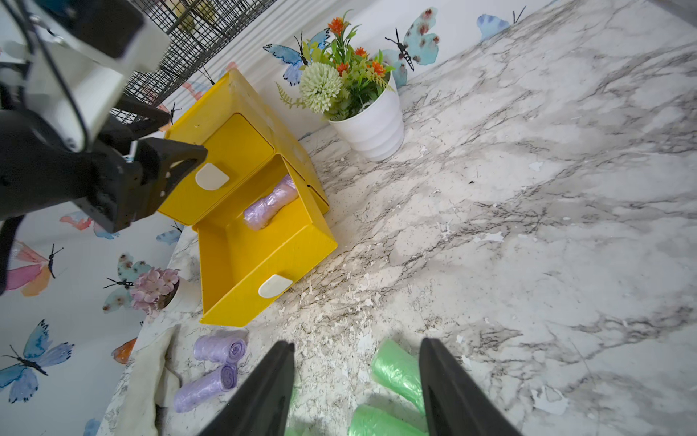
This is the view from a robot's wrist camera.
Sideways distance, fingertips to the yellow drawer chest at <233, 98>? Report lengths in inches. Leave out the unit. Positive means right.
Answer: -6.6
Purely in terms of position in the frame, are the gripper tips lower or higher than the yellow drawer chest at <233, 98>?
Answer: lower
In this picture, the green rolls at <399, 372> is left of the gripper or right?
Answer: right
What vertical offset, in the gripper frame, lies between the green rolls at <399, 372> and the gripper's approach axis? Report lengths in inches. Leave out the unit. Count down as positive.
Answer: 6.4
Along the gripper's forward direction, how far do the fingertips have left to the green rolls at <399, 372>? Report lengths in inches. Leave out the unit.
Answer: 3.9
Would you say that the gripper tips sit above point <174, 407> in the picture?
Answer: yes
